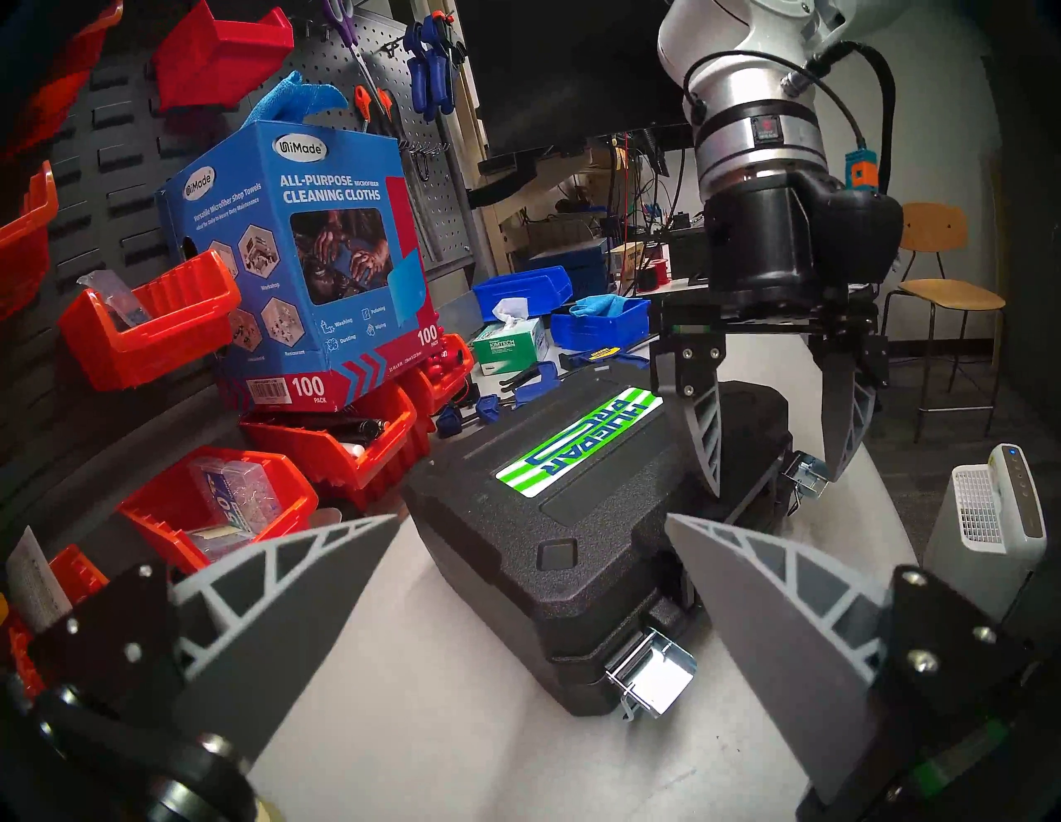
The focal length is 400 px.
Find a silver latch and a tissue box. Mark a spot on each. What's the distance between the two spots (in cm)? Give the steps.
Silver latch: pixel (653, 675), depth ≈ 19.0 cm
Tissue box: pixel (304, 209), depth ≈ 29.5 cm
Difference across the image ≈ 38.2 cm
Depth difference = 29.5 - 19.0 = 10.5 cm
Total distance = sqrt(difference across the image^2 + depth difference^2) = sqrt(38.2^2 + 10.5^2) = 39.6 cm
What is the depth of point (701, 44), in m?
0.196
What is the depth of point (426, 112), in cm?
65.5
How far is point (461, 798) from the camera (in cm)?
19.5
